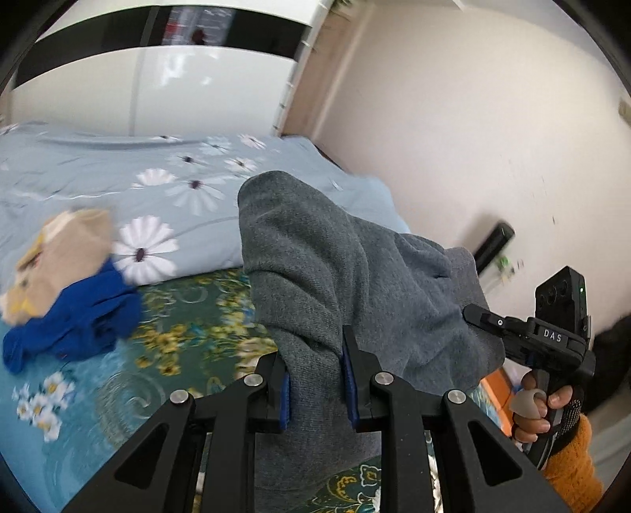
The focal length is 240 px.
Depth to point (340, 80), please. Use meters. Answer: Somewhere near 2.419 m.
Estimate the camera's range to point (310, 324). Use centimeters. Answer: That's 9.9 cm.
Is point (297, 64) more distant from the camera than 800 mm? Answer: yes
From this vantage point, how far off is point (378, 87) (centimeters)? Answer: I'd say 195.1 cm.
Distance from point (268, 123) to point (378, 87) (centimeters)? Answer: Roughly 143.3 cm.
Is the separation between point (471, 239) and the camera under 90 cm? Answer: no
